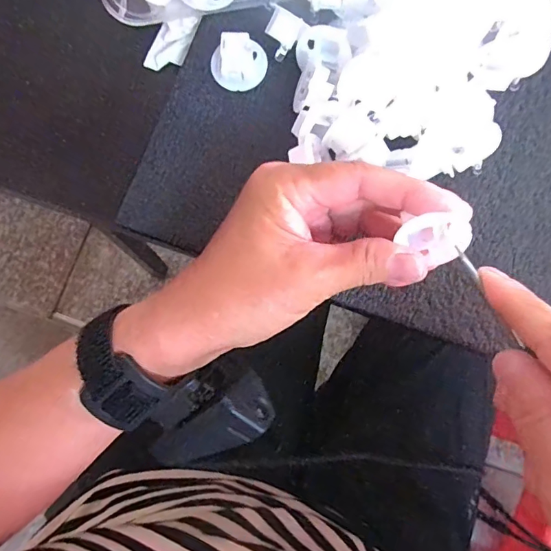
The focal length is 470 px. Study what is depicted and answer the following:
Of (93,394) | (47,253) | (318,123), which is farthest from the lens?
(47,253)

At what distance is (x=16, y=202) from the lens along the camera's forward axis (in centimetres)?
103.2

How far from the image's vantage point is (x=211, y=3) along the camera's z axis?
280 mm

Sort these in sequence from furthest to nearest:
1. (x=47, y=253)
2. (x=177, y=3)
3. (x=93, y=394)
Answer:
(x=47, y=253)
(x=177, y=3)
(x=93, y=394)

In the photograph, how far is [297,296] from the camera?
0.205 m

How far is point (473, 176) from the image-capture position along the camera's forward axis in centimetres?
27.2

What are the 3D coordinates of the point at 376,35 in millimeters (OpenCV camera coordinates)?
(55, -130, 253)

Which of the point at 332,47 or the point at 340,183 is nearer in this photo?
the point at 340,183

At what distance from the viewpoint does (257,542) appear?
30.5 centimetres

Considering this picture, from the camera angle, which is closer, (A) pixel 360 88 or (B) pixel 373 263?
(B) pixel 373 263

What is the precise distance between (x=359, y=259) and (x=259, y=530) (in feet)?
0.700

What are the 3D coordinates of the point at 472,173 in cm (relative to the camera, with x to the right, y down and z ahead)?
(11.5, -5.9, 27.2)

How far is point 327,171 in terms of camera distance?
0.655ft

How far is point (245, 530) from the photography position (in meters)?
0.312

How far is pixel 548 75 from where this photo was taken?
0.288 meters

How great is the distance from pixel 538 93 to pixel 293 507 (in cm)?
32.8

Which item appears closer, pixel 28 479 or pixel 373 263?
pixel 373 263

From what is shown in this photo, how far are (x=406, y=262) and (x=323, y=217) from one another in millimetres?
46

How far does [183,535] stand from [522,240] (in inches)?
10.72

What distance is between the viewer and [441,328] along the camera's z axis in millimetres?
258

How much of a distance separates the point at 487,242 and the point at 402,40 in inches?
4.81

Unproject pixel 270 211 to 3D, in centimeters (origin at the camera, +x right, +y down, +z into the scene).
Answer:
(-0.2, -2.8, 20.2)

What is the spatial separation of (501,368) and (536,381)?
0.015 metres
